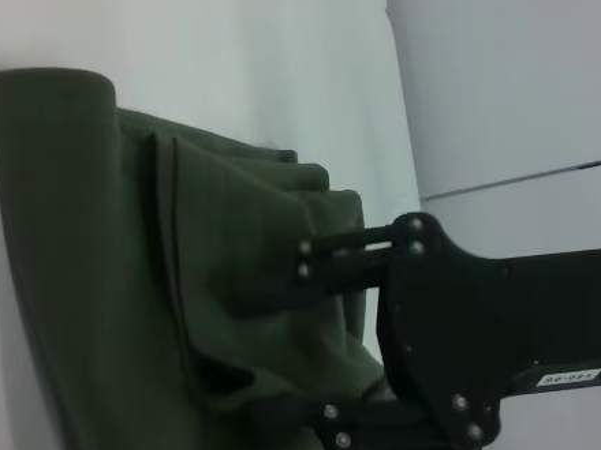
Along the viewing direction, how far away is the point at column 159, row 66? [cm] 38.2 cm from the camera.
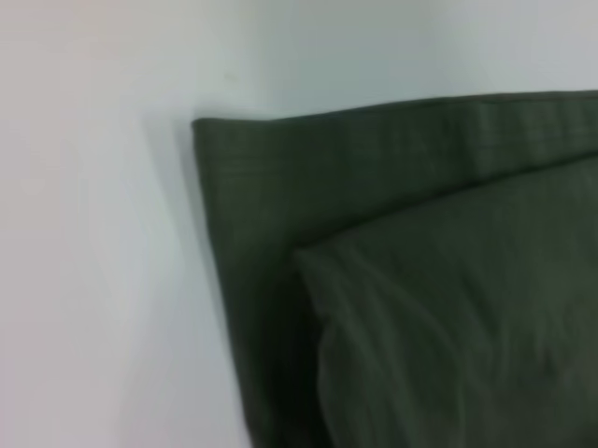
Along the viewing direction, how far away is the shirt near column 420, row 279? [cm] 22.0 cm from the camera.
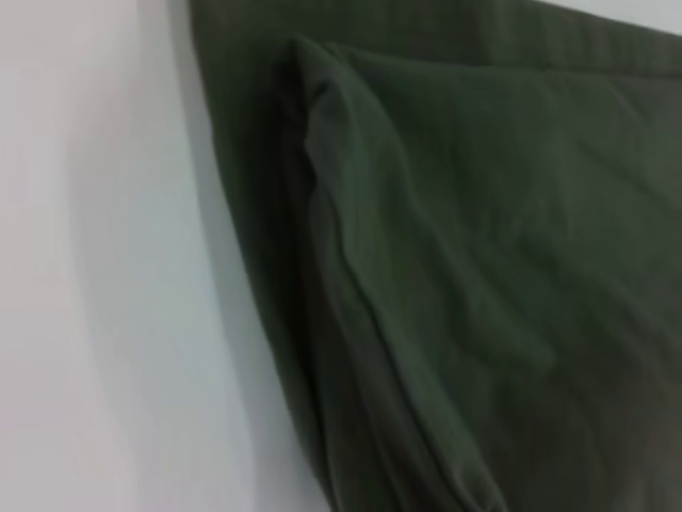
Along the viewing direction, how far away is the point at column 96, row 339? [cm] 18.7 cm from the camera.
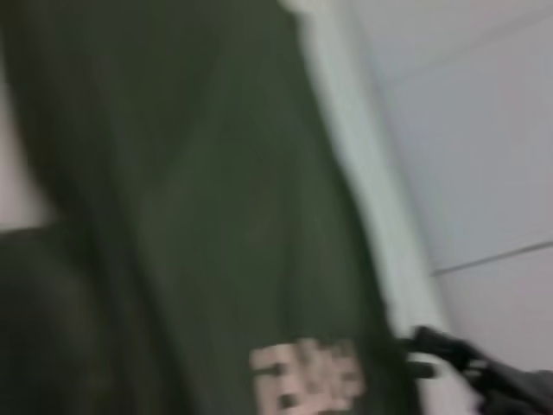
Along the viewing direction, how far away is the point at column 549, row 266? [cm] 85.3 cm from the camera.
